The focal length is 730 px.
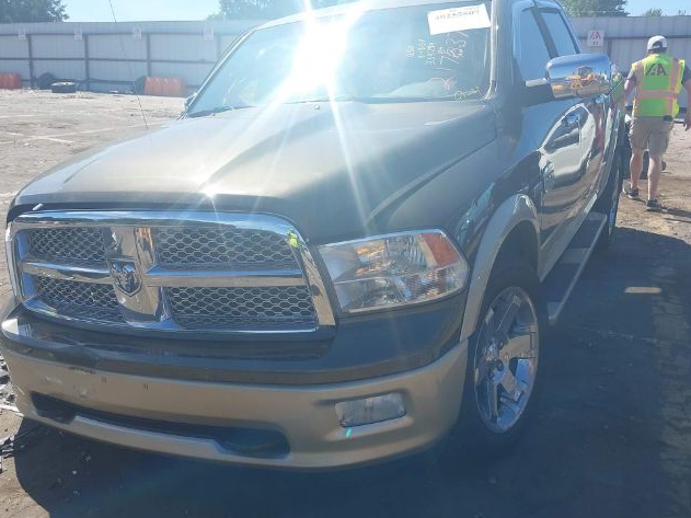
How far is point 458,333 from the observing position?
254cm

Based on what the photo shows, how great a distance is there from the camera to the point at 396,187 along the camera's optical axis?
2611 mm

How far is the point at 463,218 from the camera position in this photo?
2.68 metres

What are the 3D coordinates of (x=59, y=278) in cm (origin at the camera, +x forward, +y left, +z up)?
(276, 109, -8)

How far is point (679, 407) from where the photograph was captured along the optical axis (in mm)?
3778

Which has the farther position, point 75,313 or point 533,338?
point 533,338

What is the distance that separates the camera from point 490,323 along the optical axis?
3054 millimetres

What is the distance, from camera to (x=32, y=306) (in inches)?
114

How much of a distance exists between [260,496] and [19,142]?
489 inches

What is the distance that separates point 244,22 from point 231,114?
3146 centimetres

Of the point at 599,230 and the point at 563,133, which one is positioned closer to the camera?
the point at 563,133

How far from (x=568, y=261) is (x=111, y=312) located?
3.22 meters

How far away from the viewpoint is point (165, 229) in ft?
8.15

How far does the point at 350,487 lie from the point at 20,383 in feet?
4.57

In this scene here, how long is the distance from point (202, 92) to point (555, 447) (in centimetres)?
275

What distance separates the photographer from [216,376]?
238 cm

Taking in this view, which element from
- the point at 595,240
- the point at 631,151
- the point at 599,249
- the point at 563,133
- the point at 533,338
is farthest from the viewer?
the point at 631,151

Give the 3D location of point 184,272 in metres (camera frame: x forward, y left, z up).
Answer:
(2.48, 0.55, -0.04)

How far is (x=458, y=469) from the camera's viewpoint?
3.11 meters

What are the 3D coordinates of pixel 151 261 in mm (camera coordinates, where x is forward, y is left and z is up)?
(2519, 672, -7)

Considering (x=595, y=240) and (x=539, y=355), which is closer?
(x=539, y=355)

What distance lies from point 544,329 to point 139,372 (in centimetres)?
191

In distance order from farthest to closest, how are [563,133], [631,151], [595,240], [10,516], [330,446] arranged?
[631,151], [595,240], [563,133], [10,516], [330,446]
